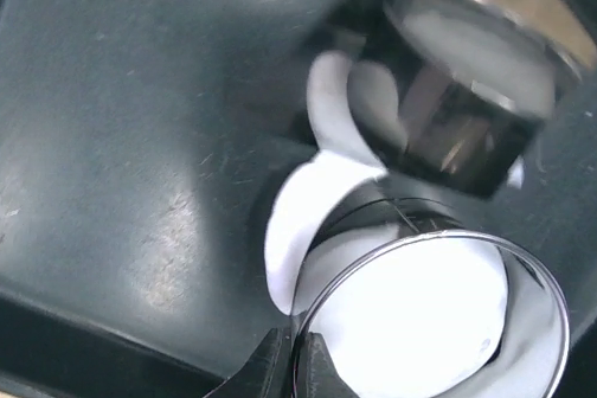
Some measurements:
(1) To get the white round dumpling wrapper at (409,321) centred in the shot as soon as possible, should the camera turn left or right?
Solution: right
(2) Placing a thin print of this photo face down on a lightbox and looking down through the paper, which side would the black tray at (52,165) appear on: left or right?
Solution: right
(3) From which side should air be blown at the black tray at (52,165) to move it toward the photo's middle, right or left?
Solution: left
(4) Would pulling the white round dumpling wrapper to the left bring it closer to the centre of the photo?
Solution: yes
